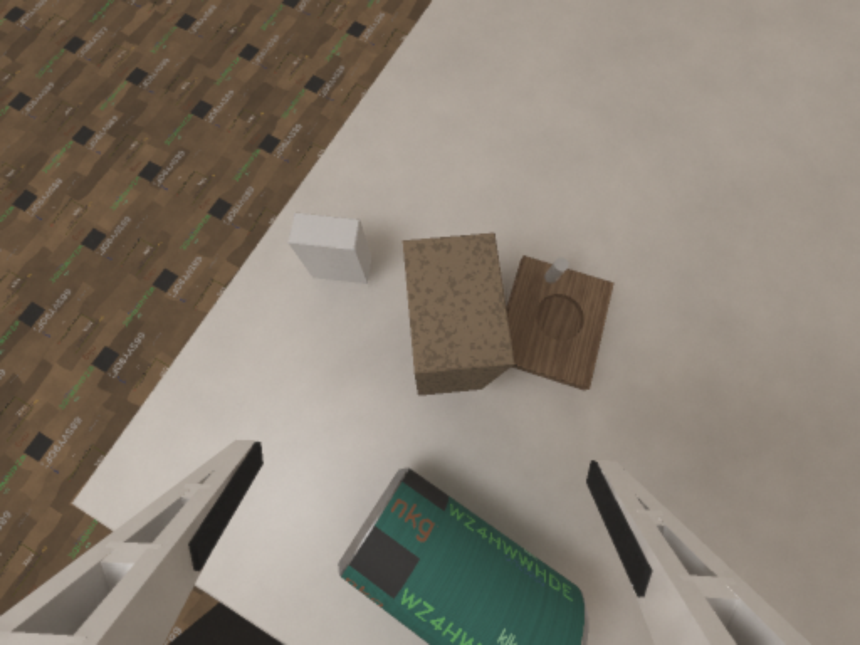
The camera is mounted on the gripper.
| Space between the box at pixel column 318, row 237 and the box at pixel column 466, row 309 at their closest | 3.6 centimetres |
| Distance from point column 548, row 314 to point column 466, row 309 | 13.1 centimetres |
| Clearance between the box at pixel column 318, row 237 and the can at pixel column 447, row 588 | 13.0 centimetres |
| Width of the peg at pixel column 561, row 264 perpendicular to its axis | 1.0 centimetres |
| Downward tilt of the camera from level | 75 degrees |
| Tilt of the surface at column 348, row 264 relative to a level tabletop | 90 degrees |
